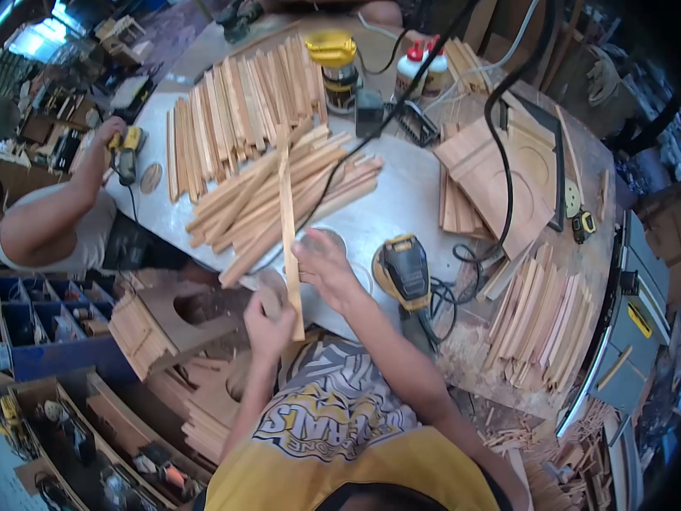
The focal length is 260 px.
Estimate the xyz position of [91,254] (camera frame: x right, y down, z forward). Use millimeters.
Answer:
(-773, -17, 544)

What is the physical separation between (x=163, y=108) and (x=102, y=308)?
1273mm

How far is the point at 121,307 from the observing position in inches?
35.50

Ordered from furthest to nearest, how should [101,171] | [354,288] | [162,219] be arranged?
[162,219] → [101,171] → [354,288]

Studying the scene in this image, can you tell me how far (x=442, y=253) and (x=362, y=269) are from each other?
0.607 ft

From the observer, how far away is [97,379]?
745 mm

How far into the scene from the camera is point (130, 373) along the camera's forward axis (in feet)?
2.855

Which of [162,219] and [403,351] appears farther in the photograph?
[162,219]

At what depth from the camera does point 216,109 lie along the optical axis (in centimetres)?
59.9

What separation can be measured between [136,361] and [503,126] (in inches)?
66.05

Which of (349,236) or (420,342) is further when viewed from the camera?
(349,236)

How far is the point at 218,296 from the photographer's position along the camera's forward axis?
1.455 m

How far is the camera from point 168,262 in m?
0.860

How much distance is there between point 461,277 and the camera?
1.827 ft

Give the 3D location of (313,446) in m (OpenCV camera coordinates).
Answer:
(-0.023, 0.195, 0.216)

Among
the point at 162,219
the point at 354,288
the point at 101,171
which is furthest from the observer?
the point at 162,219

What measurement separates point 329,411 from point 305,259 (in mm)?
204

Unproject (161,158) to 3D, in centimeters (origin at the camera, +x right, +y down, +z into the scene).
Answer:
(-56.3, -32.3, 65.8)

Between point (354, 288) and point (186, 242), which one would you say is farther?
point (186, 242)

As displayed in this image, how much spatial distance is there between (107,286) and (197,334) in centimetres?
121.0

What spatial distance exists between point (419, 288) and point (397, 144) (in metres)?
0.361

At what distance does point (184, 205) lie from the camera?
633mm

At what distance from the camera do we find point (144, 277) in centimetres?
157.6
